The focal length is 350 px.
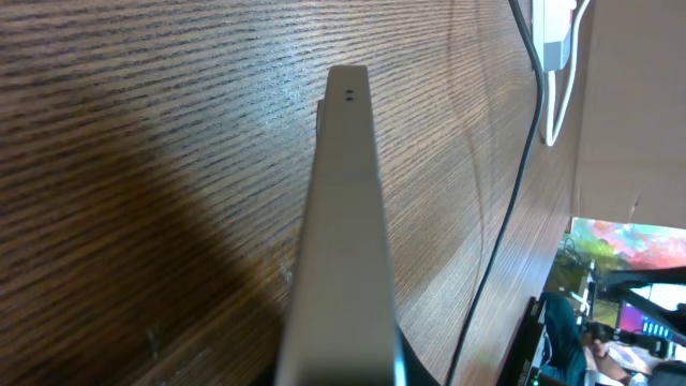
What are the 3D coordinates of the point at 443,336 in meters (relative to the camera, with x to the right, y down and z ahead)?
(0.071, 0.103, 0.249)

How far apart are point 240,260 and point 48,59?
2.59 inches

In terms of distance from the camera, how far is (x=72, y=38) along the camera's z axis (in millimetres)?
68

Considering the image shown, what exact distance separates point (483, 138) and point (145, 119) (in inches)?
9.32

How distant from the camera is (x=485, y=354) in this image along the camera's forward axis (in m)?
0.352

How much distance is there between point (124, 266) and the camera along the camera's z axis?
0.081m

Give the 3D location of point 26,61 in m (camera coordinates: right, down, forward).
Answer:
(-0.059, -0.024, 0.064)

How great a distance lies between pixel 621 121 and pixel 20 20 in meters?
0.885

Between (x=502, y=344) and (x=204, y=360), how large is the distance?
0.406m

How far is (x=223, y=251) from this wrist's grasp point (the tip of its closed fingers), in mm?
38

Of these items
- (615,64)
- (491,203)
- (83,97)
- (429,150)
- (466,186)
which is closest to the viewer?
(83,97)

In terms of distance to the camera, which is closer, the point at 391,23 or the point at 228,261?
the point at 228,261

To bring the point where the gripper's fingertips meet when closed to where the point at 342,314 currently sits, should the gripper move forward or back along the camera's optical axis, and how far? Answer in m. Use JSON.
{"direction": "back", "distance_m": 0.041}

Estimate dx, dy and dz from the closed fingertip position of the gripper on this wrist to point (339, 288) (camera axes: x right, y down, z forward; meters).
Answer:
(0.000, -0.018, -0.038)

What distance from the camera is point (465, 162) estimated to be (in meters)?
0.238

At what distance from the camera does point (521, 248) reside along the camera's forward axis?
41.6 centimetres

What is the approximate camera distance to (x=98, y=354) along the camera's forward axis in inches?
3.10

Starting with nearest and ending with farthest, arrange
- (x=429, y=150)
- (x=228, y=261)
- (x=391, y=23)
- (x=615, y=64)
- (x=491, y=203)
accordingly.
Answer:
(x=228, y=261) < (x=391, y=23) < (x=429, y=150) < (x=491, y=203) < (x=615, y=64)

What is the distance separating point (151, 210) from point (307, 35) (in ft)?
0.240

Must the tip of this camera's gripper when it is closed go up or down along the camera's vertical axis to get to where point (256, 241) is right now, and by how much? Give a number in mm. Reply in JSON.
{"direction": "up", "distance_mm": 19}

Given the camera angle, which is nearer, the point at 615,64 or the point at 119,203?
the point at 119,203

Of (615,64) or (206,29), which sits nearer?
(206,29)

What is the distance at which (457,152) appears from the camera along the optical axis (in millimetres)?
224

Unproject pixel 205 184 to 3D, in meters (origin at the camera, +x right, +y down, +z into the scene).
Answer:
(-0.038, -0.002, 0.094)

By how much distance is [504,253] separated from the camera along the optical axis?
0.354 m

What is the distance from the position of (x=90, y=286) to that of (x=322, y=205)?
5.6 centimetres

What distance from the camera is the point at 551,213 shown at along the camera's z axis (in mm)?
564
